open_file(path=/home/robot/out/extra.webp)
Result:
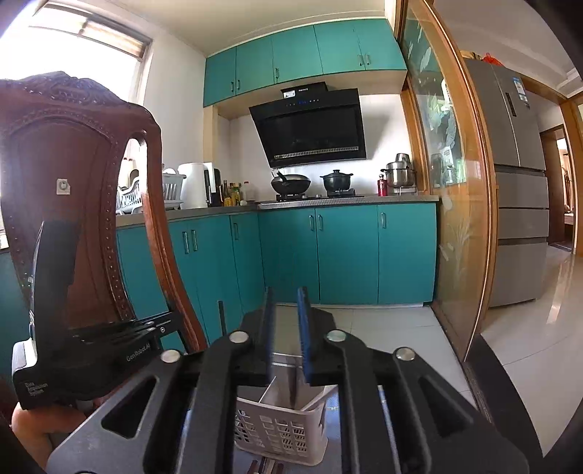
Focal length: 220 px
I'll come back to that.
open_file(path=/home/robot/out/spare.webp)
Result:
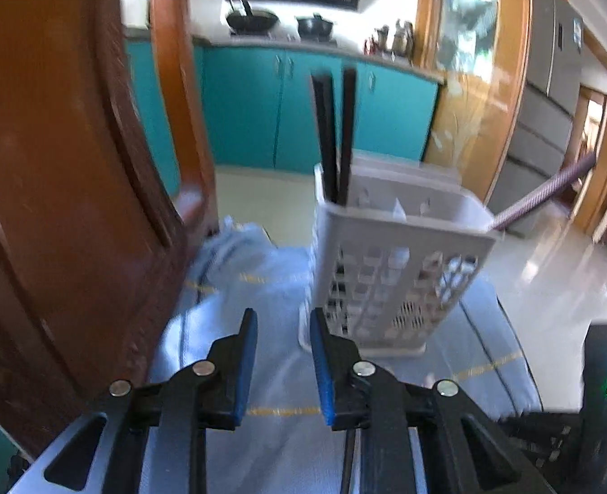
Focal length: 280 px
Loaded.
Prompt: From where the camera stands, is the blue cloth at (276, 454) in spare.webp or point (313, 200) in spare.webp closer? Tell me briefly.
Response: The blue cloth at (276, 454) in spare.webp is closest.

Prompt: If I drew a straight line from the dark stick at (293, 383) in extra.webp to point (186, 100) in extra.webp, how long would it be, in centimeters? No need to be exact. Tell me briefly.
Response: About 206 cm.

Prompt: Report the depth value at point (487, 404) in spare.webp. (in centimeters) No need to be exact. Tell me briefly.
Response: Close to 20 cm.

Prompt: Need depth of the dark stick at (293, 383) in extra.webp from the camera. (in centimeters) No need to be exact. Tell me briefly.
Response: About 24 cm.

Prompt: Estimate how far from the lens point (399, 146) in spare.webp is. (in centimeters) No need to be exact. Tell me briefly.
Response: Maybe 145 cm.

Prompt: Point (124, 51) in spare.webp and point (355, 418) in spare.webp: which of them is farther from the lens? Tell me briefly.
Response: Point (124, 51) in spare.webp is farther.

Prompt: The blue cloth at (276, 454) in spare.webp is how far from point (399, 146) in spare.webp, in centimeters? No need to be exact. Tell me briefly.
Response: Roughly 158 cm.

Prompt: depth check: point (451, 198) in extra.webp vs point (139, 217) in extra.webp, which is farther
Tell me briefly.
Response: Point (451, 198) in extra.webp lies farther out.

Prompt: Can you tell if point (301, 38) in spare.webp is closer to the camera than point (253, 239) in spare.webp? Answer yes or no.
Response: no

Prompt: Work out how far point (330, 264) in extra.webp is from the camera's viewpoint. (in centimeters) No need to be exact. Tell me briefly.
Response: Roughly 155 cm from the viewpoint.

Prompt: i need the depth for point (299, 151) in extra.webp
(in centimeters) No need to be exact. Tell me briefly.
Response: 188 cm or so.

